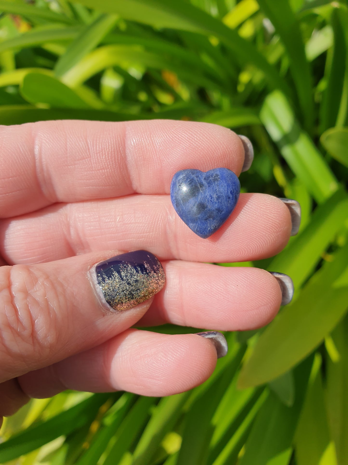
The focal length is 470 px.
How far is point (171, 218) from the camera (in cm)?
11.6
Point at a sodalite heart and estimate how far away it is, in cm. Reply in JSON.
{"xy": [204, 198], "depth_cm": 10.7}
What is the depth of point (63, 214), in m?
0.121
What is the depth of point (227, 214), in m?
0.108
